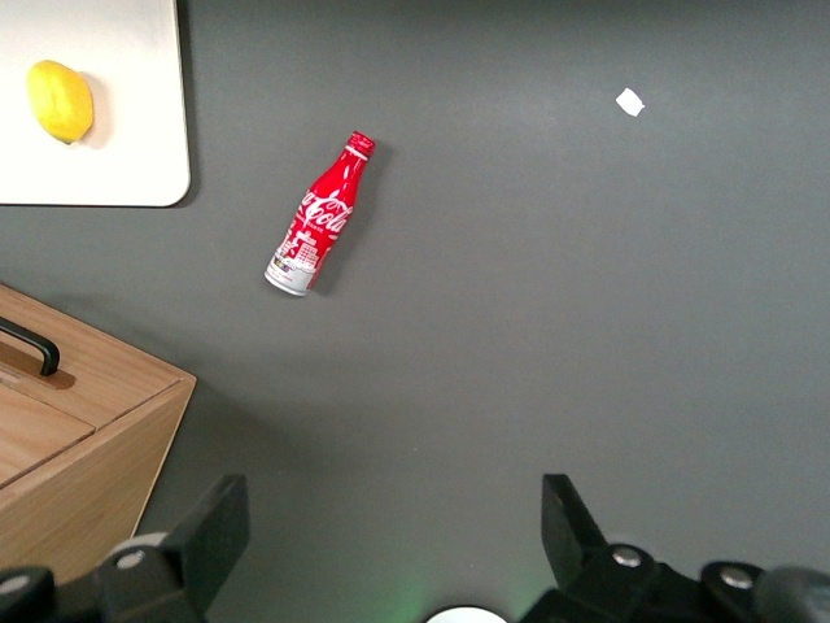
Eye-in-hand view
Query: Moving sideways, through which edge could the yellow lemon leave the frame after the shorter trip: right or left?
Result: left
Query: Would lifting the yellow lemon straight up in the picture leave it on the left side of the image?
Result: yes
